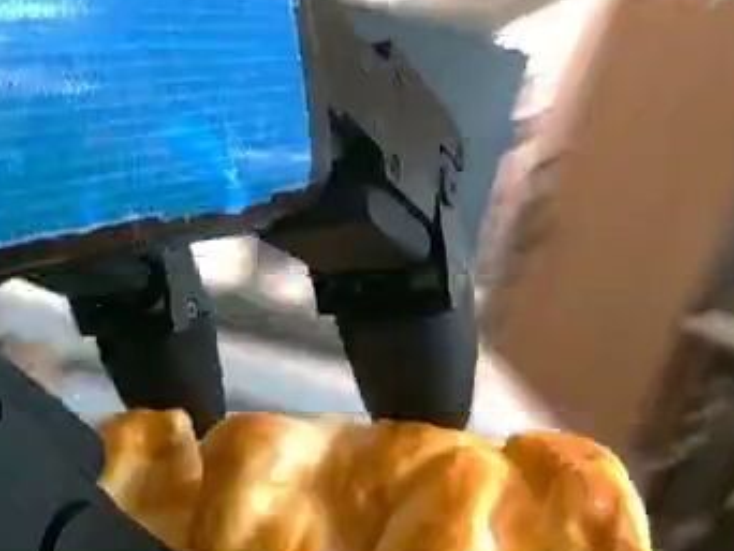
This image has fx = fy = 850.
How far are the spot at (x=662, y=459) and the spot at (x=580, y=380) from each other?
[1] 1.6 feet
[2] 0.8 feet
[1]

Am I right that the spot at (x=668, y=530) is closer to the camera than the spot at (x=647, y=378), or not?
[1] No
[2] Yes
[2]

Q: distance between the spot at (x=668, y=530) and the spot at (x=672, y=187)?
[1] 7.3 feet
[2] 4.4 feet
[2]

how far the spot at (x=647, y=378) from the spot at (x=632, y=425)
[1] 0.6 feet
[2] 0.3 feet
[1]

